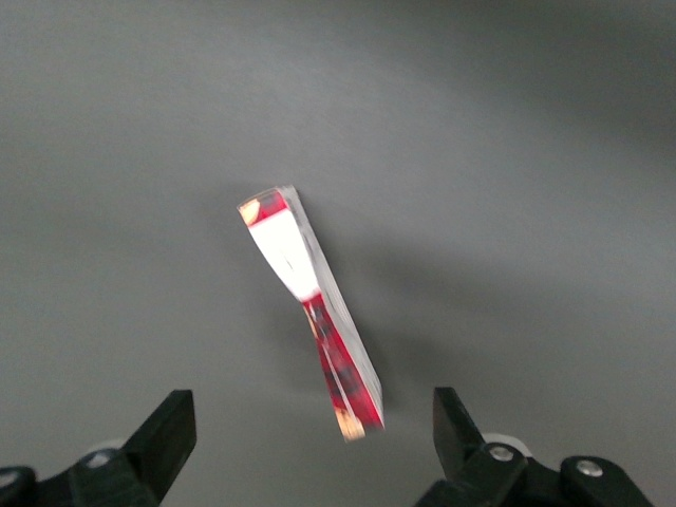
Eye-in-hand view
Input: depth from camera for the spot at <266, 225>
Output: about 34.2cm
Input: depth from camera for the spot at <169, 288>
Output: about 45.9cm
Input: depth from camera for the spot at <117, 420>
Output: about 50.3cm
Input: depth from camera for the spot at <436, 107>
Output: about 39.2cm
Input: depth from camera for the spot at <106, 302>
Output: about 47.1cm
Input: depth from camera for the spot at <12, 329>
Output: about 49.1cm
